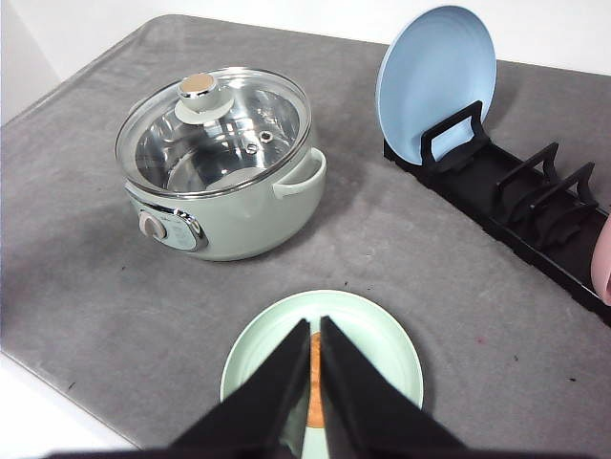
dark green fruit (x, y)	dark green fruit not visible
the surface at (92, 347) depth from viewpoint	510 mm
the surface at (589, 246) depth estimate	503 mm
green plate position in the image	(373, 343)
